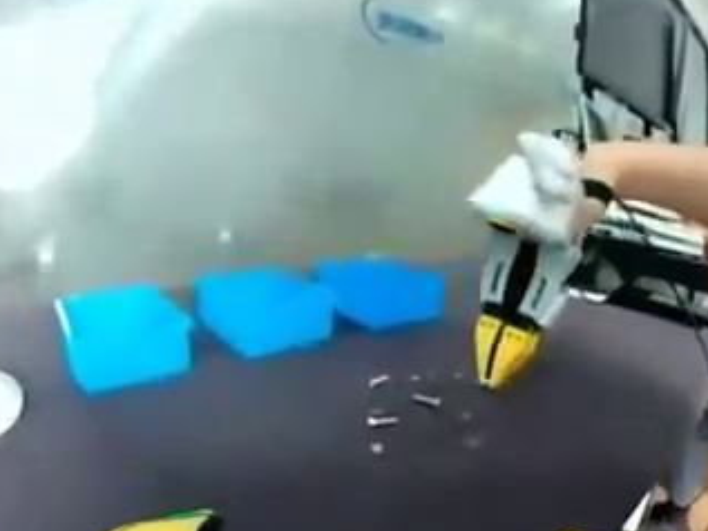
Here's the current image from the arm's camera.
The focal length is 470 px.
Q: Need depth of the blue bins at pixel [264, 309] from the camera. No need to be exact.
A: It's roughly 46 cm from the lens.
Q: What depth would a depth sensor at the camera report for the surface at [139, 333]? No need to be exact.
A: 38 cm from the camera.
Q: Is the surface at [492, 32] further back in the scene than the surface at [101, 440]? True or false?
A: True.
